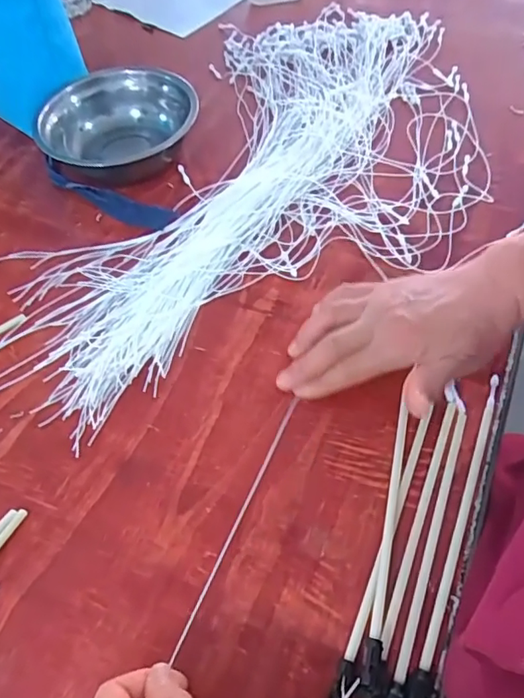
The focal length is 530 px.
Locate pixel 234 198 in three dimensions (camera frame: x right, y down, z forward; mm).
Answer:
(-25, -140, 496)

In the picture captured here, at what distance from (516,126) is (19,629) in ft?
2.052

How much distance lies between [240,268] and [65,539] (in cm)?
25.5

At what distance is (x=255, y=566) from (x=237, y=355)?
0.162 meters

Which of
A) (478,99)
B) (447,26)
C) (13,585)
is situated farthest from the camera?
(447,26)

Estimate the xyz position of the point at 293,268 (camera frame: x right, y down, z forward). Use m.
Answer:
(0.027, -0.070, 0.463)

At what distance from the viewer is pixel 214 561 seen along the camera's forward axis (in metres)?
0.331

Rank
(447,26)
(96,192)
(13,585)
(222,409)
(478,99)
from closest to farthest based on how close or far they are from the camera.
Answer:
(13,585)
(222,409)
(96,192)
(478,99)
(447,26)

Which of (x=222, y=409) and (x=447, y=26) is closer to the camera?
(x=222, y=409)

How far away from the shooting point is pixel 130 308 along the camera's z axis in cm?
43.8

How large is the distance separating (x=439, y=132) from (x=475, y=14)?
272mm

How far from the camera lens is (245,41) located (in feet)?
2.228

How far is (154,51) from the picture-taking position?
28.58 inches

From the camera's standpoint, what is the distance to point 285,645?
30.2 centimetres

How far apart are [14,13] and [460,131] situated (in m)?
0.456

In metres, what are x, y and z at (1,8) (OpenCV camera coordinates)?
(-0.246, -0.321, 0.505)

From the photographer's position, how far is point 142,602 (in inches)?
12.63

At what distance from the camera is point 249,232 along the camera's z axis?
18.89 inches

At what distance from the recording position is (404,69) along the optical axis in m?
0.621

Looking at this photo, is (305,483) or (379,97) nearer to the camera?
(305,483)

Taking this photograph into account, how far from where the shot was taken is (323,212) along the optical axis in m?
0.496

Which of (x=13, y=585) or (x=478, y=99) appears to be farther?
(x=478, y=99)

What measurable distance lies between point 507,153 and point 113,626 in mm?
539
